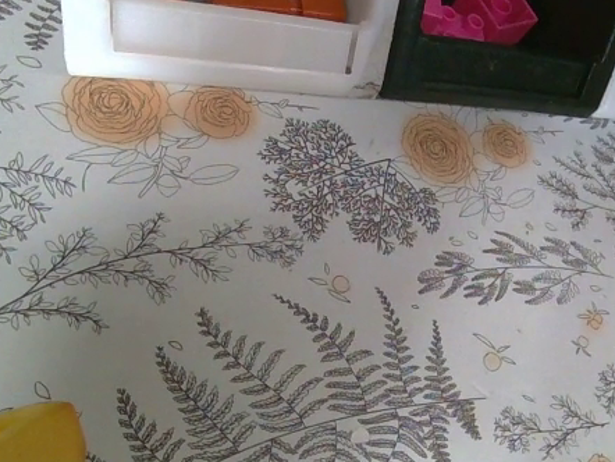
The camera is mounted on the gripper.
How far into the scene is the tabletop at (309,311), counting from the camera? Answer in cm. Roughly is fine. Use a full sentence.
In camera coordinates, the tabletop at (309,311) has a depth of 21 cm.
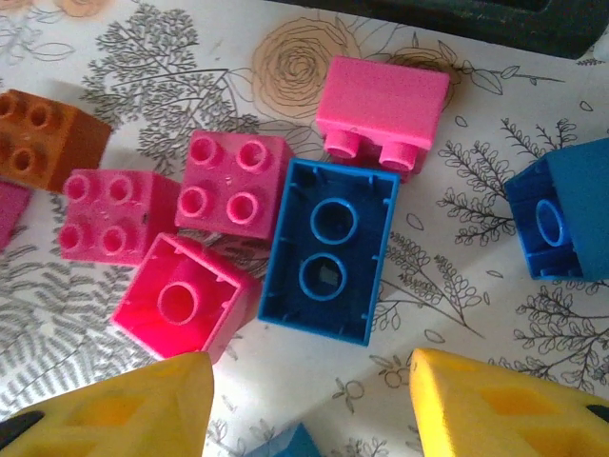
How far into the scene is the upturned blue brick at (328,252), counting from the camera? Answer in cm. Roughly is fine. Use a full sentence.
In camera coordinates, the upturned blue brick at (328,252) has a depth of 11 cm.
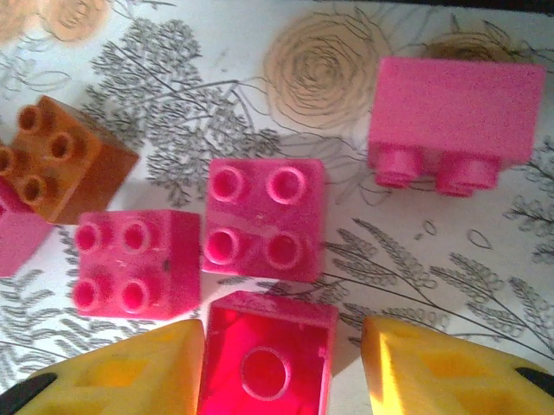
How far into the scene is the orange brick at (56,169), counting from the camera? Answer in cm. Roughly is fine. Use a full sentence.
In camera coordinates, the orange brick at (56,169) has a depth of 11 cm.
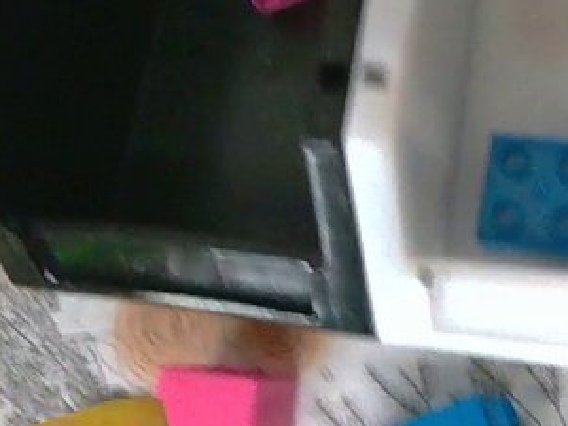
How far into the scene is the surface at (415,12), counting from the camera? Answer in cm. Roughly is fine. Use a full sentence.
In camera coordinates, the surface at (415,12) has a depth of 17 cm.
